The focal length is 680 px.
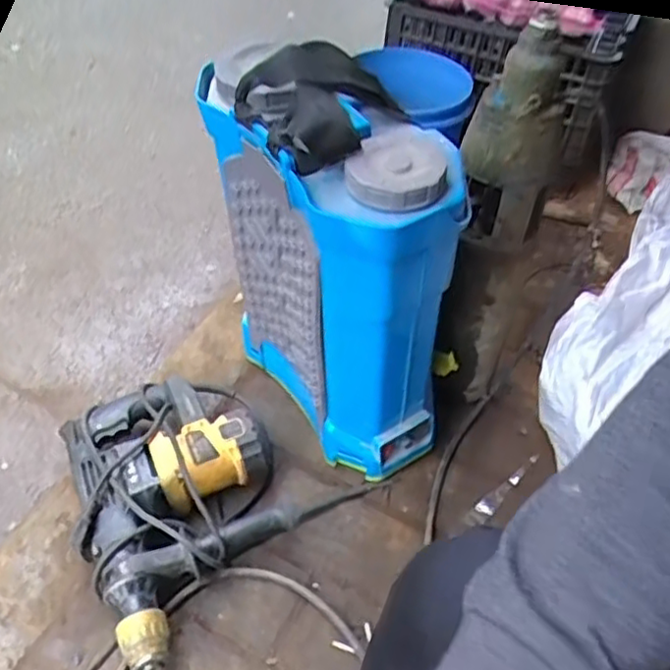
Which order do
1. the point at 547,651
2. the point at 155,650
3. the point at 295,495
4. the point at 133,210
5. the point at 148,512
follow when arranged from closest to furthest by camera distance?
the point at 547,651 < the point at 155,650 < the point at 148,512 < the point at 295,495 < the point at 133,210

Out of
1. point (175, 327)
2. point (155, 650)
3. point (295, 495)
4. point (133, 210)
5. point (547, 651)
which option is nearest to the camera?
point (547, 651)

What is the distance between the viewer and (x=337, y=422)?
932 mm

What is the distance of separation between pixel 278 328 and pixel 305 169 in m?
0.331

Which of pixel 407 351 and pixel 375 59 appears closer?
pixel 407 351

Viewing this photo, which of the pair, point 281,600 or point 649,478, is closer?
point 649,478

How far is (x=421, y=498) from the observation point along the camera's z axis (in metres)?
0.960

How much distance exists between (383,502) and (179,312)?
0.739 m

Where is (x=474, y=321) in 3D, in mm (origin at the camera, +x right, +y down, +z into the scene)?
(192, -18, 942)

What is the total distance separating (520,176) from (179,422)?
0.577 meters

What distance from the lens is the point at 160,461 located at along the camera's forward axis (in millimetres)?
879

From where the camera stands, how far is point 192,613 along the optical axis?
33.11 inches

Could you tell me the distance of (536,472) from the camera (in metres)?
1.026

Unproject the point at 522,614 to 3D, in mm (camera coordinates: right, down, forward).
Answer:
(61, 91, 222)

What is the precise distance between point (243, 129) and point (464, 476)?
1.900 ft

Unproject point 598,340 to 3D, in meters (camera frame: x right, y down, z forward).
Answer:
(0.346, 0.007, 0.896)

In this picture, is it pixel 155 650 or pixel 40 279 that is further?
pixel 40 279

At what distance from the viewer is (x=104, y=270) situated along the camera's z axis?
63.54 inches

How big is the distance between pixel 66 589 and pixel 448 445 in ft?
1.804

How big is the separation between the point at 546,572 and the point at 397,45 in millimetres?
1911

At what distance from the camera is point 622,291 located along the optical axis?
3.051 ft

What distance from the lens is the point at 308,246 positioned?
745 mm

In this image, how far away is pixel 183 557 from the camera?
2.680 ft
